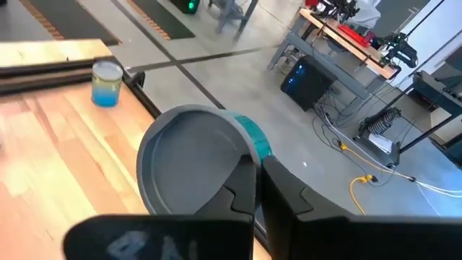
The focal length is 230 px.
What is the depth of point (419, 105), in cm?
375.8
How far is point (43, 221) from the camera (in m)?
0.401
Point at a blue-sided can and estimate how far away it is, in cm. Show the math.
Position in the image: (107, 83)
Opposite edges: (105, 107), (108, 61)
Size in the image = sqrt((108 - 105)**2 + (107 - 61)**2) = 46 px
True size ~ 11.9 cm
Distance from the camera = focal length * true size / size in the image = 230 * 11.9 / 46 = 59.5 cm
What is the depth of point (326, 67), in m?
2.719
